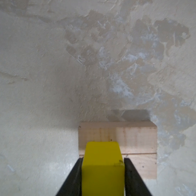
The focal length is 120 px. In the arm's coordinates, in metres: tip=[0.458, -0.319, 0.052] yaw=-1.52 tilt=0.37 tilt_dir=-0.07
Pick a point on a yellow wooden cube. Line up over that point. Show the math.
Yellow wooden cube: pixel (102, 154)
Where the gripper would land: (103, 155)
Gap right in the image ≈ -0.001 m
Gap up in the image ≈ 0.000 m
Image right, in the arm's axes = (cos(yaw), sin(yaw)) = (cos(-1.52), sin(-1.52)) = (0.051, -0.999)
Image up, in the arm's axes = (-sin(yaw), cos(yaw)) = (0.999, 0.051)
Move = gap right * image right + gap up * image up = -0.001 * (0.051, -0.999) + 0.000 * (0.999, 0.051) = (0.000, 0.001) m
New position = tip + move = (0.458, -0.319) + (0.000, 0.001) = (0.458, -0.318) m
Distance to move = sqrt(0.000^2 + 0.001^2) = 0.001 m
Lined up already (within 0.02 m)? 0.001 < 0.02, so yes
